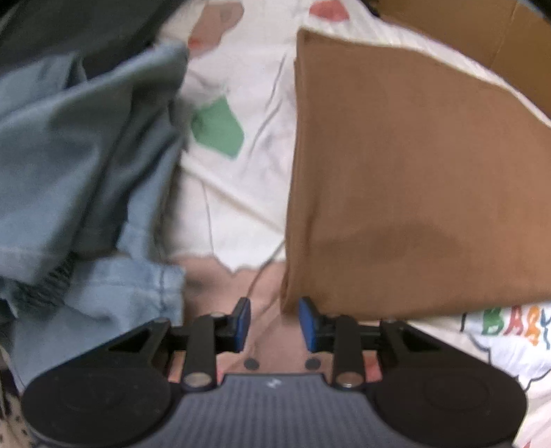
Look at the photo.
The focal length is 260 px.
> distance camera the point at (98,306)
Somewhere near 15.0 centimeters.
> what depth is the point at (270,17) at
It's 28.2 centimeters away.
> depth from camera for the point at (130,308)
14.4 centimeters from the camera.
> Compute the depth of the point at (124,68) in camera coordinates.
15.4 centimeters or so.
> Give me the depth of the point at (185,190).
Estimated at 21.1 centimeters.
